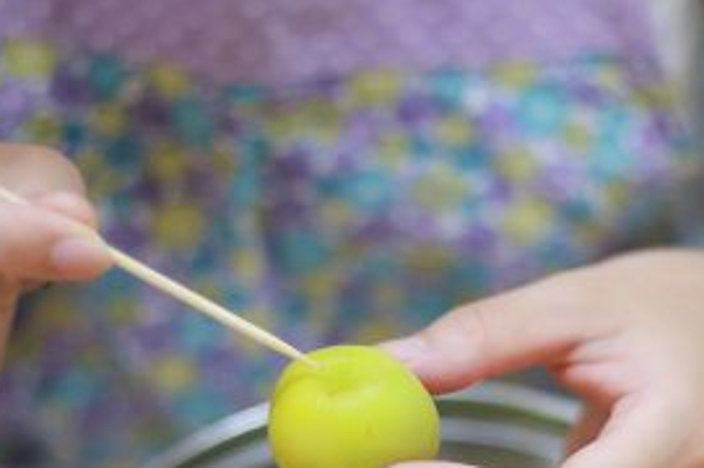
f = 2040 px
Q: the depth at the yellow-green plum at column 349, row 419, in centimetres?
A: 47.3 cm
